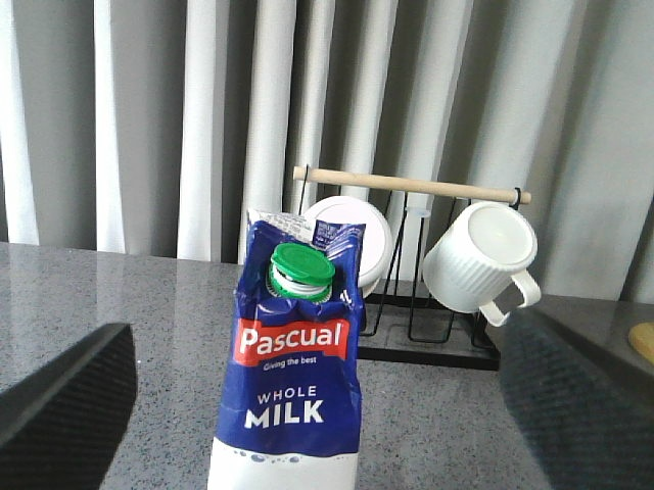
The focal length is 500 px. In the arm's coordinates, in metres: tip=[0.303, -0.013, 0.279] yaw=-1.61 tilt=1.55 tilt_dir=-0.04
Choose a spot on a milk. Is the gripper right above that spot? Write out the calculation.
Milk: pixel (297, 379)
Where the gripper would land: below the picture
Gap right in the picture ≈ 0.000 m
Gap up in the picture ≈ 0.089 m
Picture right, in the arm's axes = (cos(yaw), sin(yaw)) = (cos(-1.61), sin(-1.61)) = (-0.039, -0.999)
Picture up, in the arm's axes = (-sin(yaw), cos(yaw)) = (0.999, -0.039)
Move = gap right · picture right + gap up · picture up = 0.000 · (-0.039, -0.999) + 0.089 · (0.999, -0.039) = (0.089, -0.003) m
Target = tip + move = (0.303, -0.013) + (0.089, -0.003) = (0.392, -0.016) m
Length of the move = √(0.089² + (-0.003)²) = 0.089 m
Lined up (within 0.02 m)? 0.089 ≥ 0.02, so no
